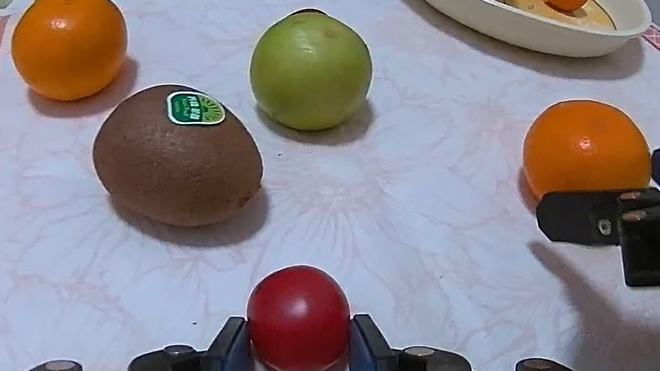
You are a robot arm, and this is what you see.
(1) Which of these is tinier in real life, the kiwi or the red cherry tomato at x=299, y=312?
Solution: The red cherry tomato
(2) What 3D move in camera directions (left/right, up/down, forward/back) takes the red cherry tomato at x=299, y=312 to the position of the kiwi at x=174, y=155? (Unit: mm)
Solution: Left 42 mm / up 45 mm / forward 33 mm
